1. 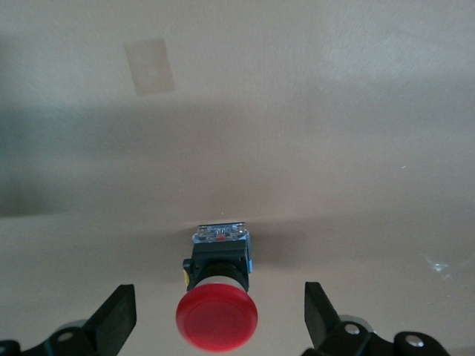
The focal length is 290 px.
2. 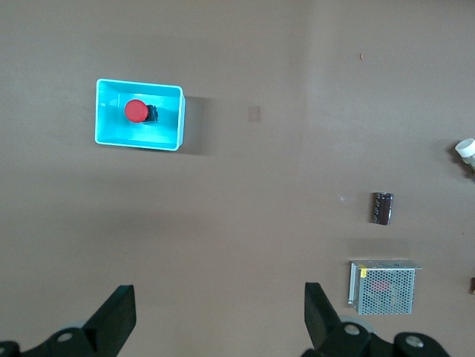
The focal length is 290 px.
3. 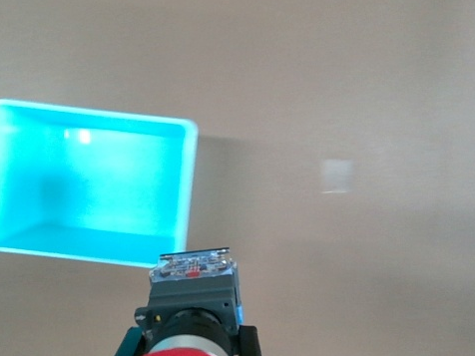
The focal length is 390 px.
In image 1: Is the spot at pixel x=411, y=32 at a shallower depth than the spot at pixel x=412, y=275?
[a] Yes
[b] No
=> a
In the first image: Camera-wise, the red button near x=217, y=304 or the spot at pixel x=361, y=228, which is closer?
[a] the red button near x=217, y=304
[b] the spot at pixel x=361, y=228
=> a
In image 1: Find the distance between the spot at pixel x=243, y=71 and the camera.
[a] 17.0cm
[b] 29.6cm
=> a
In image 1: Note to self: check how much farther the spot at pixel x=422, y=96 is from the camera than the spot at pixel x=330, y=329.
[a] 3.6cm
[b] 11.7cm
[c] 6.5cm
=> c
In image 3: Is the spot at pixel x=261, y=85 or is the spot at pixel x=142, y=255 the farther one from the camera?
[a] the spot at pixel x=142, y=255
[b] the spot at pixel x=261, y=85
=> b
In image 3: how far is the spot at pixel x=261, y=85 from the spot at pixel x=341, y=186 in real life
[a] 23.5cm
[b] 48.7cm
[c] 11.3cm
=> c
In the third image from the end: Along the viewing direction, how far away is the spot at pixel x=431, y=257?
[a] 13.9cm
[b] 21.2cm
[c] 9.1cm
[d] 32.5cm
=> b
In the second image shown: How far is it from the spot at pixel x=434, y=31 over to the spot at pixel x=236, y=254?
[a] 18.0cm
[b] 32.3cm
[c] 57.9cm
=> c
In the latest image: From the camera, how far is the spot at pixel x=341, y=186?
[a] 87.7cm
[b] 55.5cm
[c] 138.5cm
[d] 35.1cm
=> d
